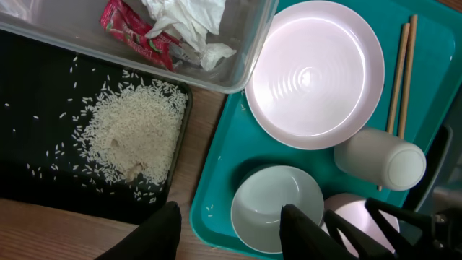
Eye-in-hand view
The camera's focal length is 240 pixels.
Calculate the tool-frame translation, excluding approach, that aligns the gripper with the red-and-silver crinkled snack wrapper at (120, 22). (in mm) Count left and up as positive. (+115, +67)
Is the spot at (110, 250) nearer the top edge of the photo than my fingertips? no
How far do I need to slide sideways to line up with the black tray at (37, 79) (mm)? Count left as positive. +236
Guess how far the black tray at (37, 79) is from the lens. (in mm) 282
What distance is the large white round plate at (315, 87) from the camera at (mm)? 318
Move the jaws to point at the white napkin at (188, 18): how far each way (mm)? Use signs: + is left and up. (+46, +70)
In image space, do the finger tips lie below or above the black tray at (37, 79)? below
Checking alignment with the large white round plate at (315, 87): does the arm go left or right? right
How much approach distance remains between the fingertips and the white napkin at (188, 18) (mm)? 206
